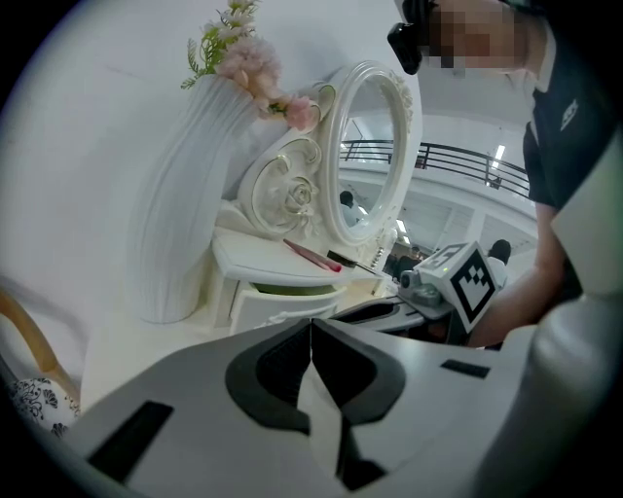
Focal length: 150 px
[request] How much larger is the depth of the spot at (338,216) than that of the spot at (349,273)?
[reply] 6cm.
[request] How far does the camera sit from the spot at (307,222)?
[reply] 31cm.
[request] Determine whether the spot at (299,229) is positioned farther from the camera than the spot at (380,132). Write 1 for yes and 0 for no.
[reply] 0
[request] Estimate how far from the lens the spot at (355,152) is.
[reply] 355cm.
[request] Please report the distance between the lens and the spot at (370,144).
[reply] 340cm.
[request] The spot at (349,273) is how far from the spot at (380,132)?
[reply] 471cm.
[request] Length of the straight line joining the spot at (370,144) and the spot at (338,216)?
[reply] 442cm.
